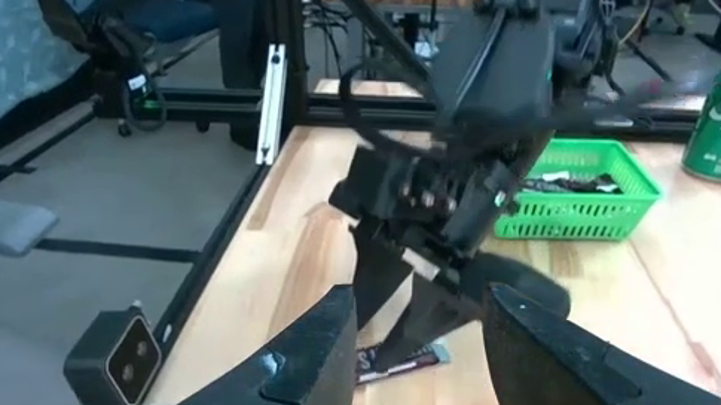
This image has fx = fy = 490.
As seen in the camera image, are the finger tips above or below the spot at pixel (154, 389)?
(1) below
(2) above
2
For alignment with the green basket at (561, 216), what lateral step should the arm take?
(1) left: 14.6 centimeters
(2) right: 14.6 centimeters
2
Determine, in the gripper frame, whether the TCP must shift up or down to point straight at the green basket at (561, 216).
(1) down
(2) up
1
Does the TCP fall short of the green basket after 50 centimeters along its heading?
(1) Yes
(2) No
2
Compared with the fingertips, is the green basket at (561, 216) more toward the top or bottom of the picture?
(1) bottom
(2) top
2
